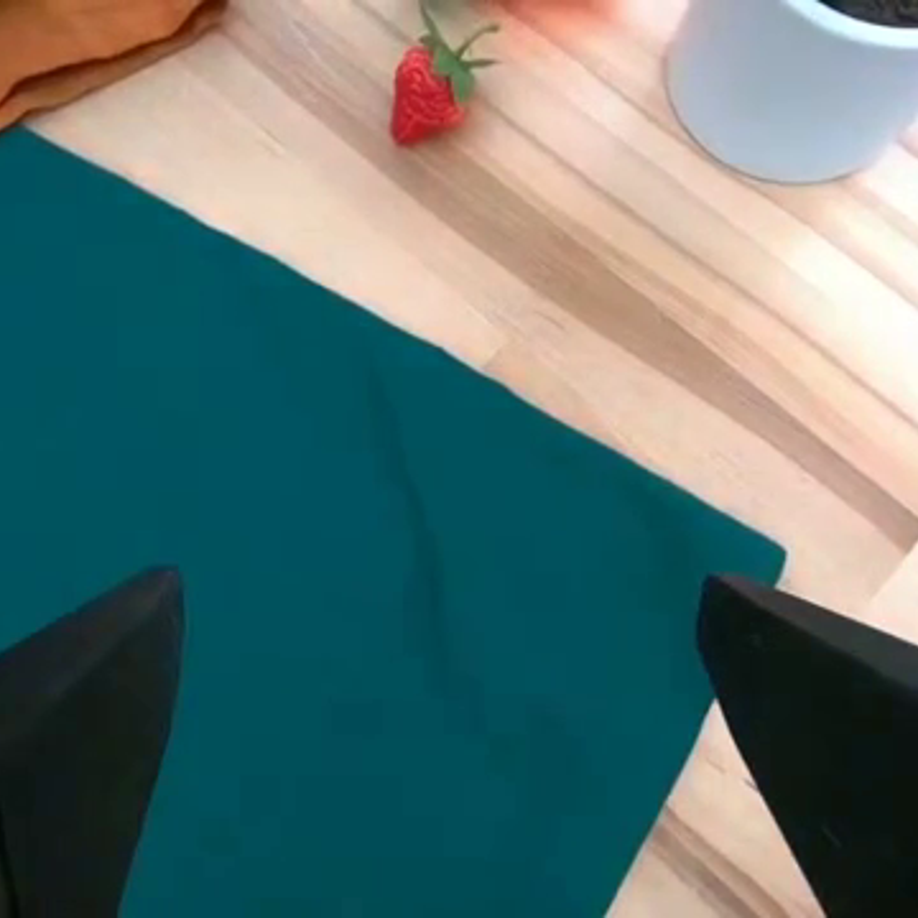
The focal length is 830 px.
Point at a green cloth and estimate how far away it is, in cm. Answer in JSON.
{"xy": [42, 396], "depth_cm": 30.6}
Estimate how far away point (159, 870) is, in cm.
26.6
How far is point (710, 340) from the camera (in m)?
0.304
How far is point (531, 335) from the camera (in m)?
0.308
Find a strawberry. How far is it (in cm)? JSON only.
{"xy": [439, 67], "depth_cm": 30.2}
